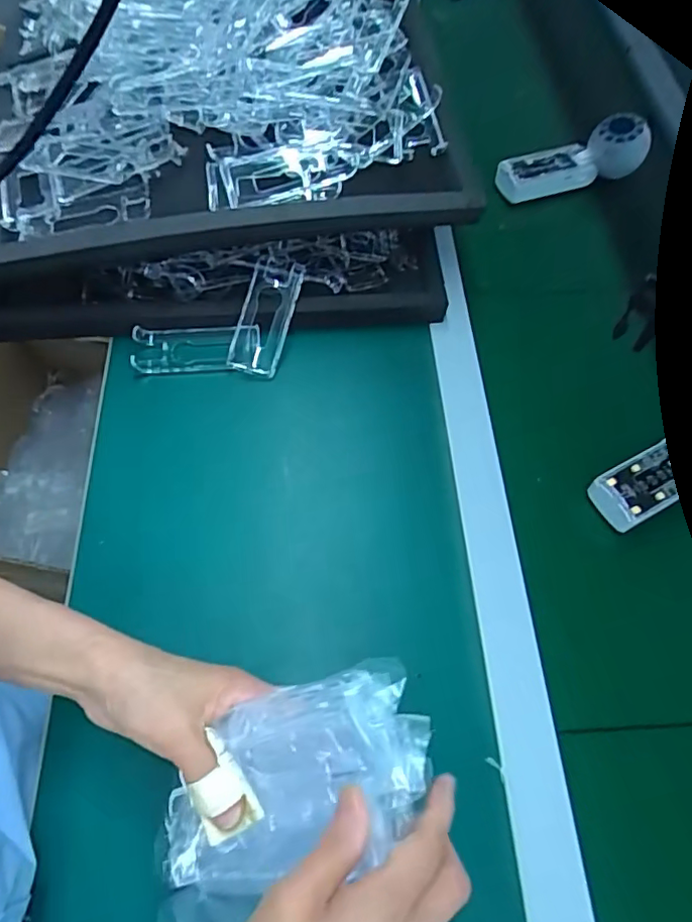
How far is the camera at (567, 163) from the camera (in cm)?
60.5
